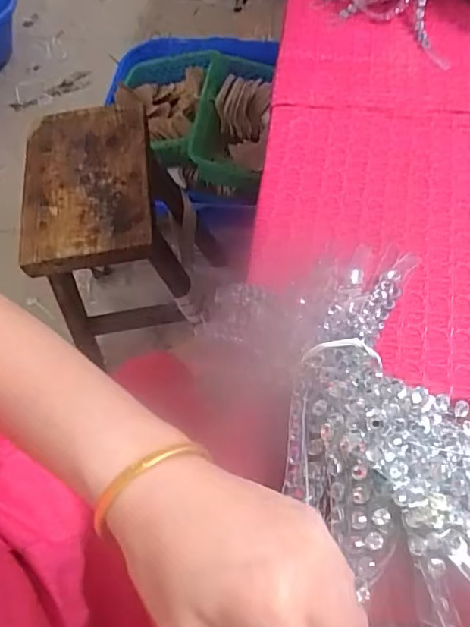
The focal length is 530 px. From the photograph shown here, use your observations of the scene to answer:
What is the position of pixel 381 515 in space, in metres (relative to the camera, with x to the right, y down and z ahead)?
(0.069, 0.096, 0.233)

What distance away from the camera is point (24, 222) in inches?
35.06

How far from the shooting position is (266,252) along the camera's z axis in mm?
381

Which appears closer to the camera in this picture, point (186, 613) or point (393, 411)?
point (186, 613)

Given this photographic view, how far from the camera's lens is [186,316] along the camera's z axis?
3.478 feet

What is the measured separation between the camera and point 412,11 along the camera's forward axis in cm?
48.7

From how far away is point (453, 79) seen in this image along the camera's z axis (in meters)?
0.448

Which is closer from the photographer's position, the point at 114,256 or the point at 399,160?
the point at 399,160

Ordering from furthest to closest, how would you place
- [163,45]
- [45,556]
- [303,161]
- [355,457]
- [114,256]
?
1. [163,45]
2. [114,256]
3. [303,161]
4. [45,556]
5. [355,457]

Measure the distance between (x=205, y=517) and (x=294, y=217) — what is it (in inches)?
10.05

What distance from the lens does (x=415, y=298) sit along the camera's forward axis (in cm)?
33.9

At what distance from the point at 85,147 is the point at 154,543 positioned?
87.6cm

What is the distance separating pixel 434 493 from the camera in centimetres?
23.4

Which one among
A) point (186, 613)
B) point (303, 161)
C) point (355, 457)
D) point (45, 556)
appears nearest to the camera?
point (186, 613)

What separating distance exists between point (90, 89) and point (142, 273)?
35.68 inches

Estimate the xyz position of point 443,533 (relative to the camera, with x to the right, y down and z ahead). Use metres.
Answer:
(0.099, 0.105, 0.229)

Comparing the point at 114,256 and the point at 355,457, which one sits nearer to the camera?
the point at 355,457

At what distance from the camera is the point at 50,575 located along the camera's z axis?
1.207ft

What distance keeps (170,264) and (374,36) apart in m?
0.534

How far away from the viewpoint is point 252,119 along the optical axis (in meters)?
1.386

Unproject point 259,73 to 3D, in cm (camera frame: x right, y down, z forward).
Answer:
(7.5, -61.5, 143.5)

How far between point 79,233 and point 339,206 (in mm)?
549

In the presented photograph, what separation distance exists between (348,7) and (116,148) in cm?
53.2
